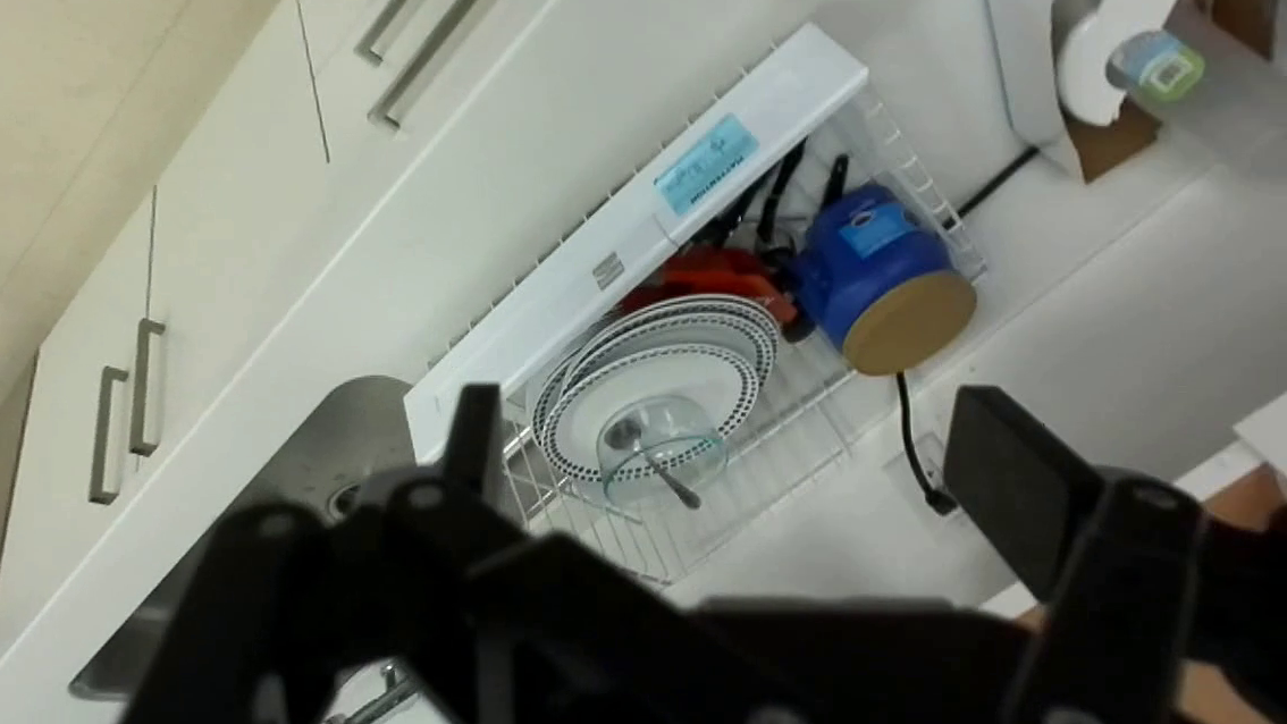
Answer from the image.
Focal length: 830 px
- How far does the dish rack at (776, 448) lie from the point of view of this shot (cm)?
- About 110.7 centimeters
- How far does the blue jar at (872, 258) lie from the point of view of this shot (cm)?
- About 87.5 centimeters
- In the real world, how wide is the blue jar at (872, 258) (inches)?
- About 8.0 inches
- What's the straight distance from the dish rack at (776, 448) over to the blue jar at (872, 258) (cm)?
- About 33.3 centimeters
